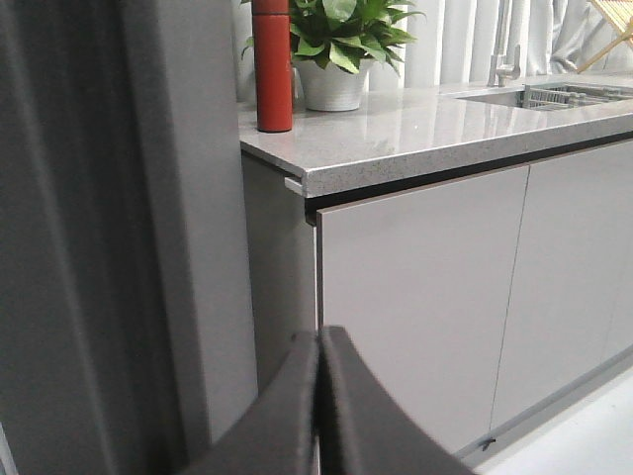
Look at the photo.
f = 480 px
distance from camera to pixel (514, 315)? Maybe 41.3 in.
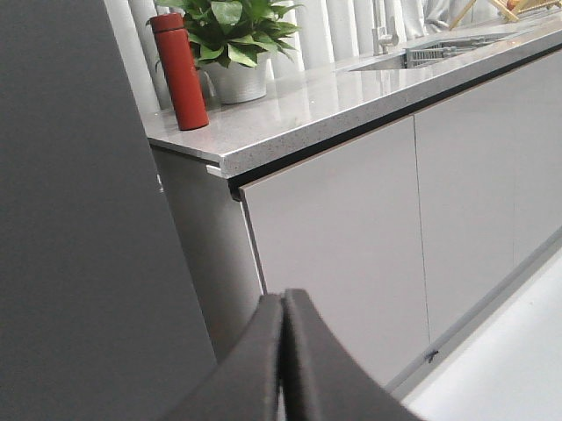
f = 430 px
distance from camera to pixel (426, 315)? Maybe 50.2 in.
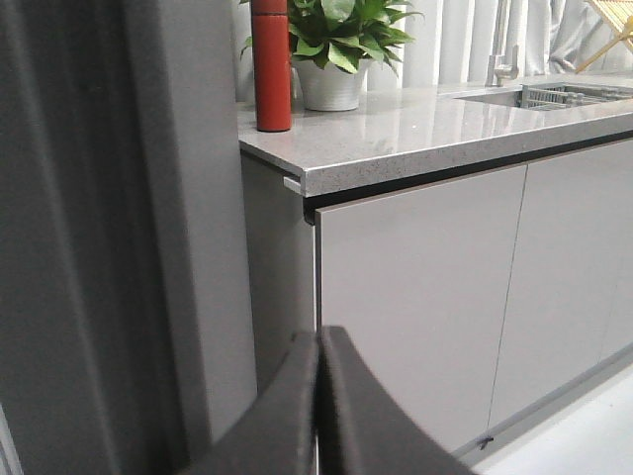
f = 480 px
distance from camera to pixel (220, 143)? Maybe 8.4 in.
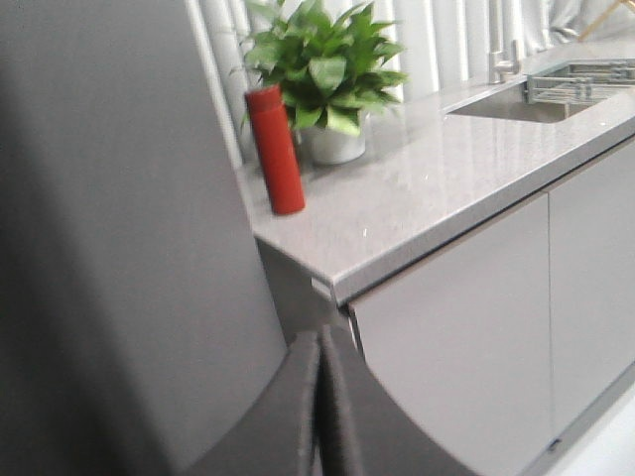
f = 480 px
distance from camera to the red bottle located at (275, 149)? Maybe 36.4 in.
